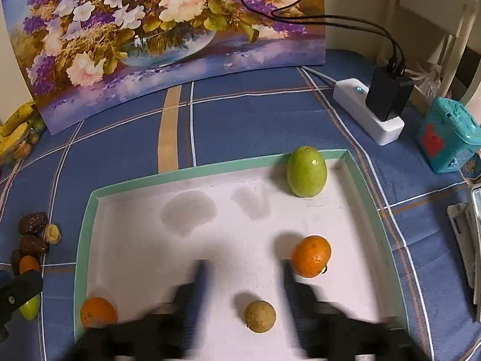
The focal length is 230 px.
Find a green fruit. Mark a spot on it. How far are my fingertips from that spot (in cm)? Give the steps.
Where the fingertips would meet: pixel (244, 269), depth ≈ 12.9 cm
Green fruit: pixel (306, 166), depth ≈ 19.1 cm
Forward = object depth − fingertip depth = 19.1 − 12.9 = 6.2 cm
Right of the fingertips ≈ 5.5 cm
Down from the fingertips ≈ -7.2 cm
Straight-line distance = √(forward² + right² + down²) = √(6.2² + 5.5² + (-7.2)²) = 11.0 cm
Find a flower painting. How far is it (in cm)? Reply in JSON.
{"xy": [176, 19], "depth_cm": 25.8}
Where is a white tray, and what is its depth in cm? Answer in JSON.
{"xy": [234, 214], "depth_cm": 22.2}
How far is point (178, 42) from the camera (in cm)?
29.1
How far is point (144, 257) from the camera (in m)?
0.209
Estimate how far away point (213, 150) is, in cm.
26.1
